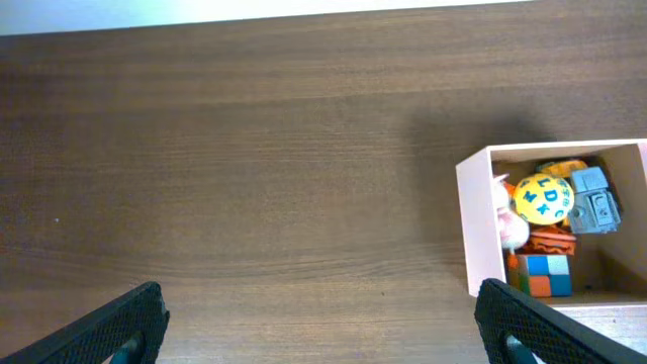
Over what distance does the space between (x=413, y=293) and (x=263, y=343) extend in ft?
0.729

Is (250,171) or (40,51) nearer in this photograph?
(250,171)

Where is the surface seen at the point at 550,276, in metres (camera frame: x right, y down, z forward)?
(0.280, 0.117, 0.406)

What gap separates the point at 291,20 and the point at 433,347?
54.5 centimetres

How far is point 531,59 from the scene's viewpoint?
20.33 inches

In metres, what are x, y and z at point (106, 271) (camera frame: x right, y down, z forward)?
(-0.327, 0.132, 0.483)

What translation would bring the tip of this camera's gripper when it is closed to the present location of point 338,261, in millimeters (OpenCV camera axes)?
(18, 79, 378)

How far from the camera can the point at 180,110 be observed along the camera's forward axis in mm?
525

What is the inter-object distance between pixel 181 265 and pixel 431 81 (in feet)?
1.552

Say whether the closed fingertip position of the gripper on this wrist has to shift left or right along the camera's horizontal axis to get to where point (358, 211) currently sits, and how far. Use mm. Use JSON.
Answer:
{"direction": "right", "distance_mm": 48}

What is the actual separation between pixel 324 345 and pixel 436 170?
0.979 feet

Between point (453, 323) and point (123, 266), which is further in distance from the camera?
point (123, 266)

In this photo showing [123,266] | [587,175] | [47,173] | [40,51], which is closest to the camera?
[587,175]

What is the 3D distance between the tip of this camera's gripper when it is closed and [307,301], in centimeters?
39.4

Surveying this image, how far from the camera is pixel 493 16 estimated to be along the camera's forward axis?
20.94 inches

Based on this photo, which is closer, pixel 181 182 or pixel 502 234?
pixel 502 234

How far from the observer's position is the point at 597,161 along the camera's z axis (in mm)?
444

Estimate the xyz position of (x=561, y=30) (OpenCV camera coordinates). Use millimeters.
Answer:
(379, -245, 523)

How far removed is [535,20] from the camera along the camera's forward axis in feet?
1.731

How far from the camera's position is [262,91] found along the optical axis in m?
0.525

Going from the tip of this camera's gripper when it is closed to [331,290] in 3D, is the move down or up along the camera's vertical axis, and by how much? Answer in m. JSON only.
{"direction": "down", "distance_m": 0.119}

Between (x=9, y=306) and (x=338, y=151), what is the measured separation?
21.14 inches

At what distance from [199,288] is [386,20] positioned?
0.511 metres

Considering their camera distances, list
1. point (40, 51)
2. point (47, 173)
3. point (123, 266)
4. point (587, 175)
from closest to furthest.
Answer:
point (587, 175) → point (123, 266) → point (47, 173) → point (40, 51)

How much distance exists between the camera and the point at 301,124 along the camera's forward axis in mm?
512

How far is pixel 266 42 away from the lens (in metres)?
0.540

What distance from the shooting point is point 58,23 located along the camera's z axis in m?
0.543
